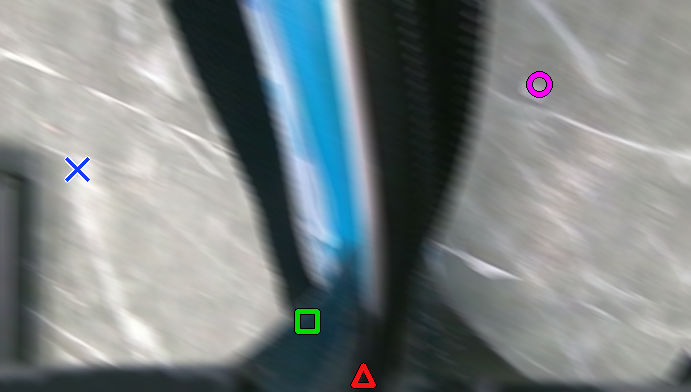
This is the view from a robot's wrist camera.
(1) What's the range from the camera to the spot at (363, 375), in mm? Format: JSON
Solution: {"value_mm": 77}
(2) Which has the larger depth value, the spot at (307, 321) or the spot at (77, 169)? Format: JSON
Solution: {"value": "spot at (77, 169)"}
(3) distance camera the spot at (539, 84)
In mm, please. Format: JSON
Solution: {"value_mm": 260}
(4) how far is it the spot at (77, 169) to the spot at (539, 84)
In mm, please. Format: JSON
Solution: {"value_mm": 222}
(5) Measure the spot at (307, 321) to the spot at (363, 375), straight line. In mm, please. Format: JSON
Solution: {"value_mm": 22}
